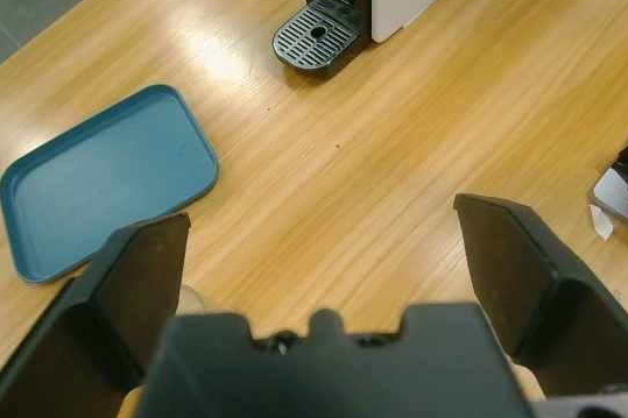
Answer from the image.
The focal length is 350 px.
Input: With columns numbered from the right edge, is the column shift that would bring the blue tray located at (x=138, y=160) to the centre positive or negative? Format: JSON
Output: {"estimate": "negative"}
Input: Which way should the blue tray located at (x=138, y=160) slide to get closer to the centre of the photo, right or left? Format: JSON
Output: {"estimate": "right"}
